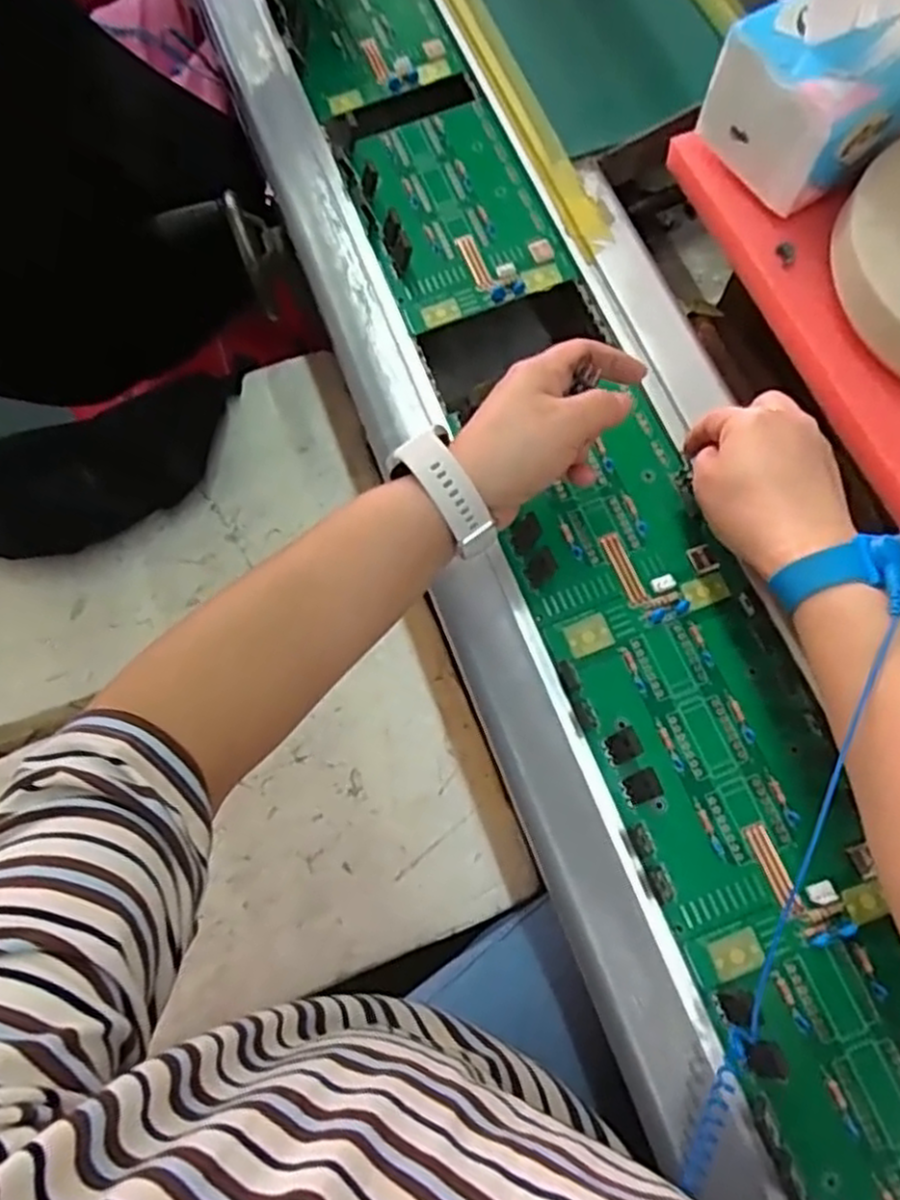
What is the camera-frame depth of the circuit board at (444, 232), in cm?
53.7
